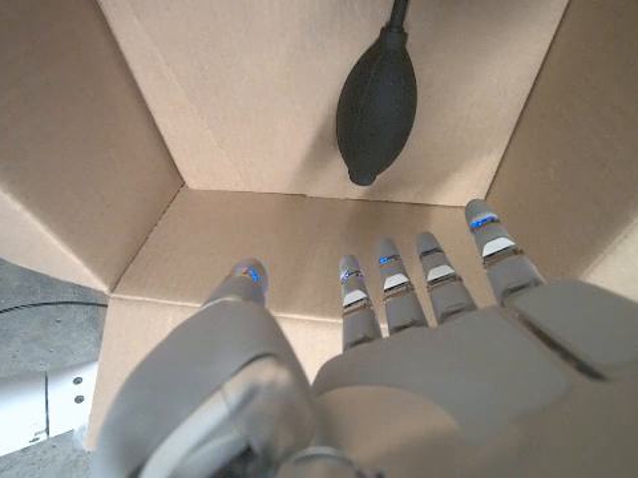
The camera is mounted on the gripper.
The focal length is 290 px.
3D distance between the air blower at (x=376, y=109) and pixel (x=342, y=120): 28 millimetres
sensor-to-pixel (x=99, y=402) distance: 224 millimetres
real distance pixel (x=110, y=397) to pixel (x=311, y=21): 284 millimetres
